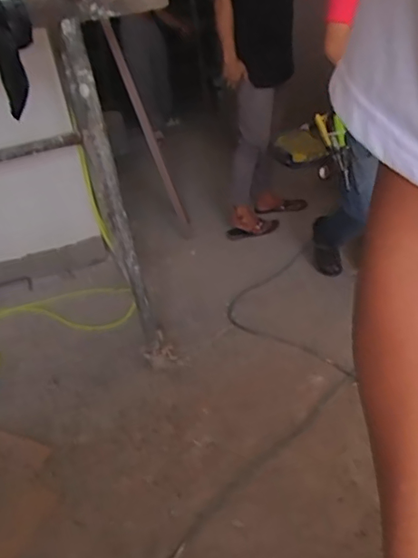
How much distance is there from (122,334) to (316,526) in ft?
3.56

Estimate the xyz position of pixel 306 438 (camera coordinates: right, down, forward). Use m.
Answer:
(0.294, 0.477, 1.608)

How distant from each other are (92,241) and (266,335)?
1020mm

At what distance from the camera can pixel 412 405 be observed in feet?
0.86

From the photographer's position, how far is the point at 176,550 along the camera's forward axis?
53.35 inches

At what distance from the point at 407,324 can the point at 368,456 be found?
1.36 metres

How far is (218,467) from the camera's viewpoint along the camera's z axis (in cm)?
156.5

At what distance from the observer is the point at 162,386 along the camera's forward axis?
1.88 meters

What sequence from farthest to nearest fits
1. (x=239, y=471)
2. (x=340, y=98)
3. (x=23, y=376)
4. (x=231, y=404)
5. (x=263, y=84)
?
(x=263, y=84) > (x=23, y=376) > (x=231, y=404) > (x=239, y=471) > (x=340, y=98)

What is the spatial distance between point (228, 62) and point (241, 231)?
807mm

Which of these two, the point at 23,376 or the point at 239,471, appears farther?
the point at 23,376

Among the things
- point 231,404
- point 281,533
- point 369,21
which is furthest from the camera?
point 231,404

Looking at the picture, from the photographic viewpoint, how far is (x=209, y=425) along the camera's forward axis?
66.72 inches

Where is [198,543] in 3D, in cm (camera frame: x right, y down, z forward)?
(-2.6, 66.4, 136.5)

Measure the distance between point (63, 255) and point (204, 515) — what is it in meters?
1.50

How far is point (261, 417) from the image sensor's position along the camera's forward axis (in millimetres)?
1706

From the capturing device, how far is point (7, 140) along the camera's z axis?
210.3cm

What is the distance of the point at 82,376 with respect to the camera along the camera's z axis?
1.94 metres

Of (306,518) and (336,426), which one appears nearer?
(306,518)

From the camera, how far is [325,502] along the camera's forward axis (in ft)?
4.63

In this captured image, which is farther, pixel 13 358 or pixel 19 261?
pixel 19 261

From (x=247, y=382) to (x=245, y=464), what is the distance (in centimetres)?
33.2

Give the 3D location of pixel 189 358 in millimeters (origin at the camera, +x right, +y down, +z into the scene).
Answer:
(-69, 293, 1987)
